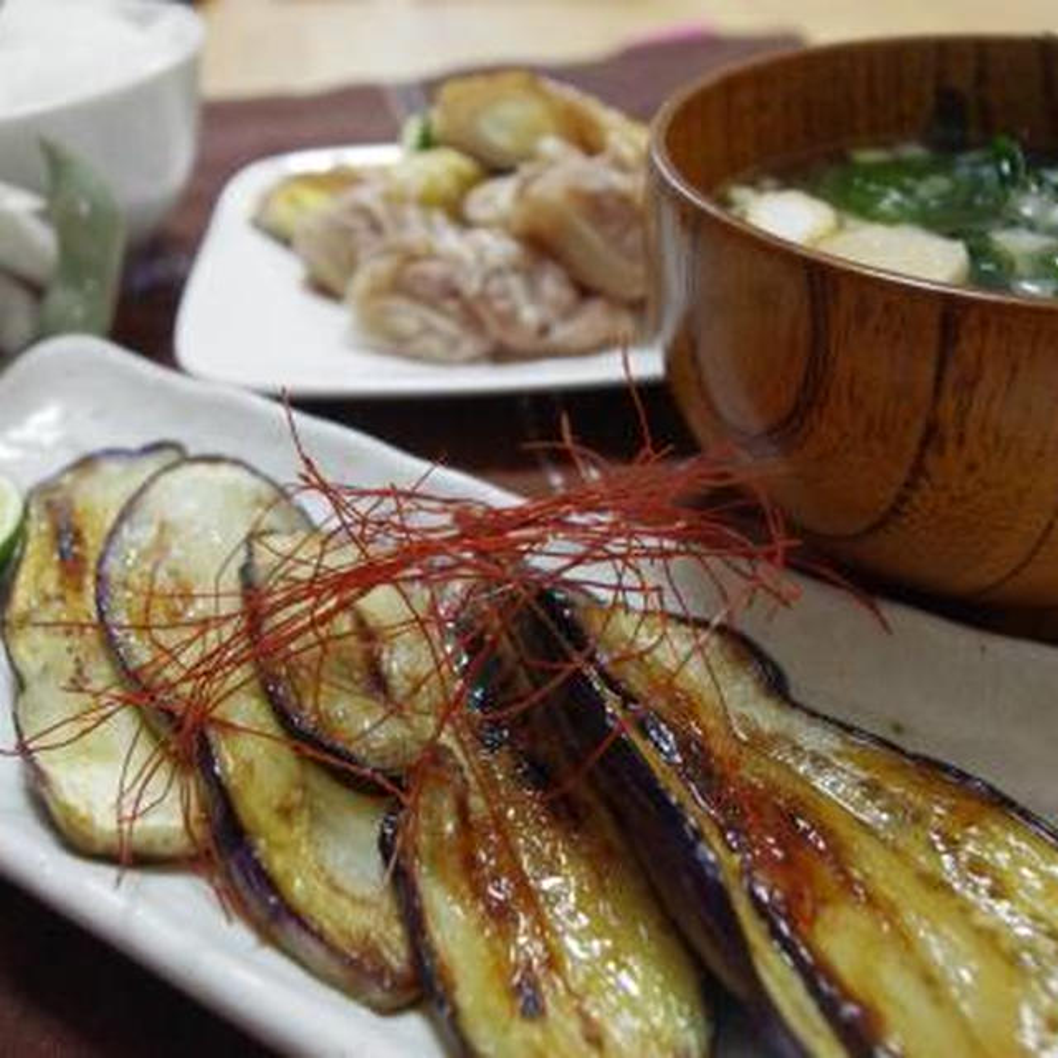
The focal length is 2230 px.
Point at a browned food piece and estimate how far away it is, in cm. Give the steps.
Pixel: (242, 736)
Endpoints: (152, 478), (381, 1009)
Apparent size = sqrt((381 - 152)^2 + (1009 - 478)^2) = 578 px
Physical size: about 9.8 cm
Depth = focal length * physical size / apparent size = 2230 * 9.8 / 578 = 37.8 cm
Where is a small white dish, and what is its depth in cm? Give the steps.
Pixel: (321, 333)
Endpoints: (192, 273), (658, 379)
Apparent size = sqrt((658 - 192)^2 + (379 - 273)^2) = 478 px
Physical size: about 11.2 cm
Depth = focal length * physical size / apparent size = 2230 * 11.2 / 478 = 52.3 cm
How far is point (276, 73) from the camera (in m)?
0.787
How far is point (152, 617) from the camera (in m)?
0.408
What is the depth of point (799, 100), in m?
0.459
